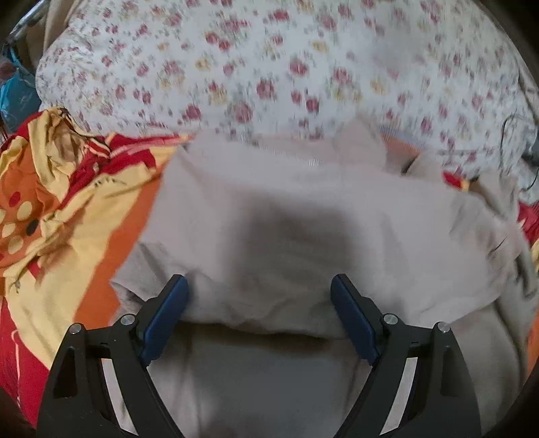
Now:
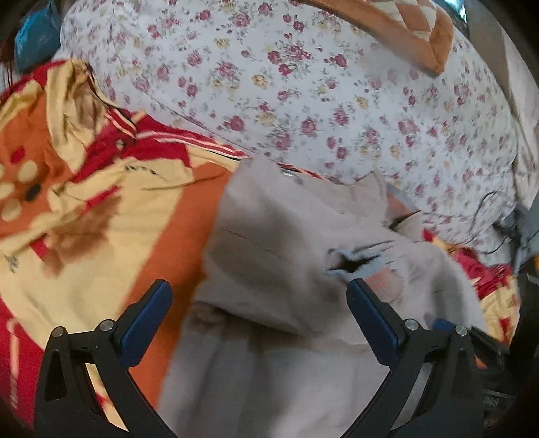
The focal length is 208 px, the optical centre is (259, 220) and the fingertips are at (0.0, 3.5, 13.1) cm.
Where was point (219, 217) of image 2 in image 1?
[154, 204]
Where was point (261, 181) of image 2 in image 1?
[196, 157]
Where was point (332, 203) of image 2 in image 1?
[303, 160]
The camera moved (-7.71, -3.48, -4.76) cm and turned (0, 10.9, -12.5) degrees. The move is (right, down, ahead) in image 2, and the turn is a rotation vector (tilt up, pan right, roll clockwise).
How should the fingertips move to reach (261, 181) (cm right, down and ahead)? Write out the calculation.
Match in image 1: (196, 157)
Lens distortion: small
Corrected for the turn = (196, 157) rotated by (0, -10.9, 12.5) degrees = (167, 135)
Disparity in x = 167 − 261 = -94 px
Pixels from centre = 167 − 259 = -92 px
Depth = (focal length × move right − pixels from centre × move ahead) / disparity = (208 × (-7.71) − (-92) × (-4.76)) / (-94) = (-1603.68 − 437.92) / (-94) = -2041.6 / (-94) = 21.7 cm
Right of the camera = (x − centre x) × depth / focal length = (261 − 259) × 21.7 / 208 = 0.2 cm
Down from the camera = (y − centre y) × depth / focal length = (181 − 220) × 21.7 / 208 = -4.1 cm
From the fingertips = (right, down, depth) − fingertips = (0.2, -4.1, 21.7) − (0.0, 3.5, 13.1) = (0.2, -7.6, 8.6) cm
Between the fingers? no
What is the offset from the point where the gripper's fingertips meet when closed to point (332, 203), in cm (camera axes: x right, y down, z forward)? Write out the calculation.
Match in image 1: (303, 160)
Lens distortion: small
Corrected for the turn = (303, 160) rotated by (0, -10.9, 12.5) degrees = (275, 168)
Disparity in x = 275 − 332 = -57 px
Pixels from centre = 275 − 259 = 16 px
Depth = (focal length × move right − pixels from centre × move ahead) / disparity = (208 × (-7.71) − 16 × (-4.76)) / (-57) = (-1603.68 − (-76.16)) / (-57) = -1527.52 / (-57) = 26.8 cm
Right of the camera ≈ 9.8 cm
Down from the camera ≈ -2.3 cm
From the fingertips = (right, down, depth) − fingertips = (9.8, -2.3, 26.8) − (0.0, 3.5, 13.1) = (9.8, -5.8, 13.7) cm
Between the fingers? no
